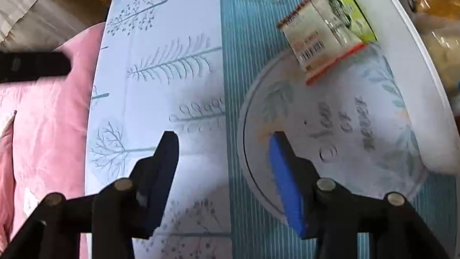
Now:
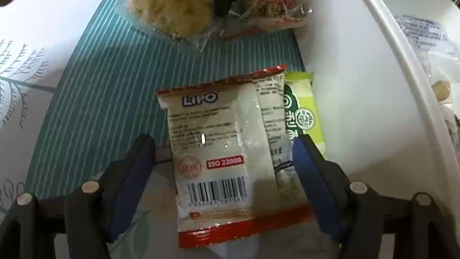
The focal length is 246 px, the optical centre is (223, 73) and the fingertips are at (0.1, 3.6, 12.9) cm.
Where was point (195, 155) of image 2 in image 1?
[299, 40]
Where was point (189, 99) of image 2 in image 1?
[289, 21]
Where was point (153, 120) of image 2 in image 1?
[277, 38]
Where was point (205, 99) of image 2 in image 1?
[295, 18]
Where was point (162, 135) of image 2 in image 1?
[284, 42]
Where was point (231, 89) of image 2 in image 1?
[303, 9]
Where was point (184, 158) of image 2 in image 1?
[296, 43]
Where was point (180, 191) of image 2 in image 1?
[299, 60]
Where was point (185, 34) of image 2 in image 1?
out of view
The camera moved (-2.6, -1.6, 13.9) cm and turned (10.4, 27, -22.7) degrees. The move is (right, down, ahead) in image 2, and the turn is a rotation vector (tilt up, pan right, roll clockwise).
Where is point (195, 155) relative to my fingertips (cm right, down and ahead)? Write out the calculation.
In image 1: (299, 40)
Lens distortion: small
Without the rotation = (299, 40) rotated by (-10.4, -27, 22.7) degrees = (181, 93)
Disparity in y = 93 - 155 = -62 px
Pixels from centre = 93 - 73 = 20 px
Depth = (focal length * move down - pixels from centre * move ahead) / disparity = (246 * (-1.6) - 20 * 13.9) / (-62) = (-393.6 - 278) / (-62) = -671.6 / (-62) = 10.8 cm
Right of the camera ~ -1.3 cm
Down from the camera ~ 3.8 cm
Offset = (right, down, depth) - fingertips = (-1.3, 3.8, 10.8) - (0.1, 3.6, 12.9) = (-1.4, 0.2, -2.1) cm
Between the fingers? yes
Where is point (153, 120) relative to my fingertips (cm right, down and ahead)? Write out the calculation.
In image 1: (277, 38)
Lens distortion: small
Without the rotation = (277, 38) rotated by (-10.4, -27, 22.7) degrees = (162, 83)
Disparity in y = 83 - 120 = -37 px
Pixels from centre = 83 - 73 = 10 px
Depth = (focal length * move down - pixels from centre * move ahead) / disparity = (246 * (-1.6) - 10 * 13.9) / (-37) = (-393.6 - 139) / (-37) = -532.6 / (-37) = 14.4 cm
Right of the camera ~ -4.3 cm
Down from the camera ~ 2.9 cm
Offset = (right, down, depth) - fingertips = (-4.3, 2.9, 14.4) - (0.1, 3.6, 12.9) = (-4.4, -0.7, 1.5) cm
Between the fingers? no
